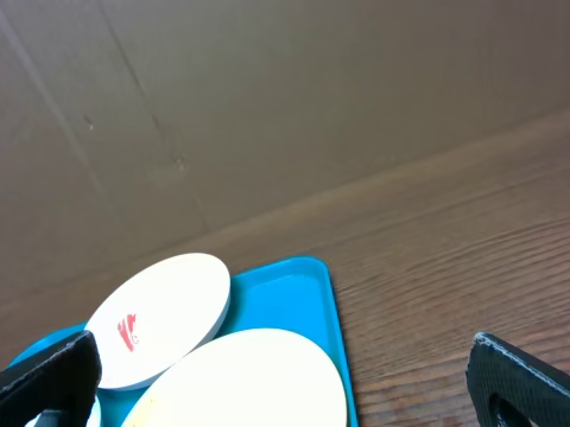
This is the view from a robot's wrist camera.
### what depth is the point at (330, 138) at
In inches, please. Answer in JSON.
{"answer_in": 23.7}

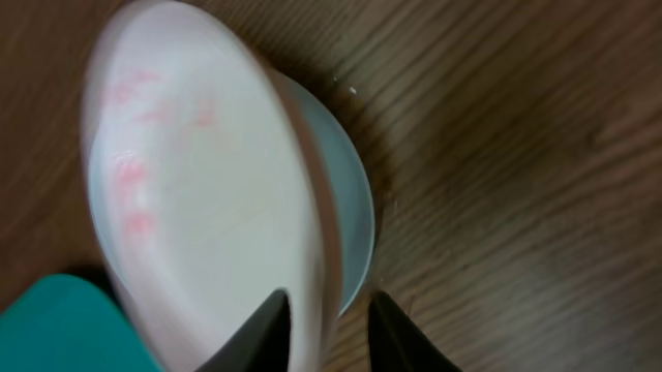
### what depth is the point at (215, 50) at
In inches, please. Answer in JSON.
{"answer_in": 6.9}

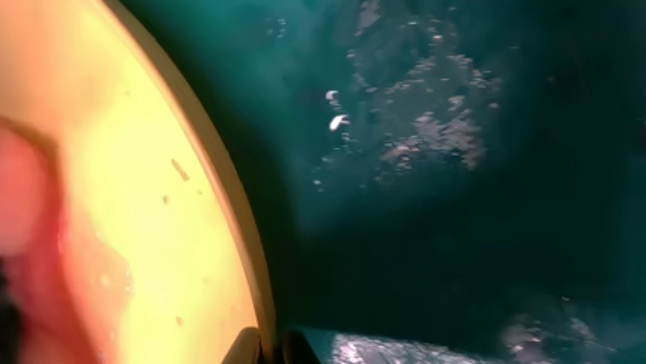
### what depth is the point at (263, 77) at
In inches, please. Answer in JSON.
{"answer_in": 3.7}

